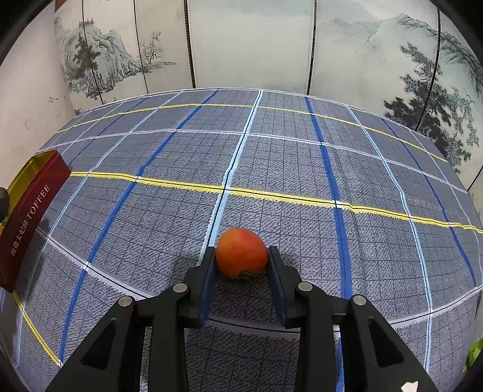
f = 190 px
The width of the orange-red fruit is 29 millimetres.
